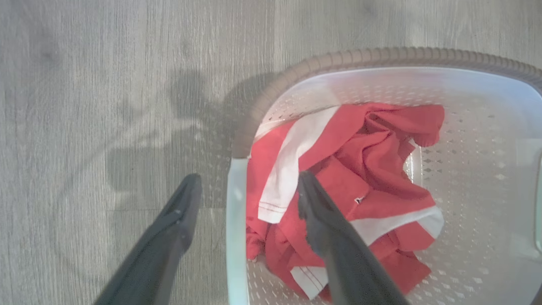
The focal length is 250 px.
Distance of the point at (110, 183) from the lens (m)? Number only. 0.254
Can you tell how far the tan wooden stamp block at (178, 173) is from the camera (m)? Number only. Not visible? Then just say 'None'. None
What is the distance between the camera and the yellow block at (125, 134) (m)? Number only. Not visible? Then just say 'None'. None
How far off is the point at (65, 290) from whoever took this picture (m)? Number only. 0.248
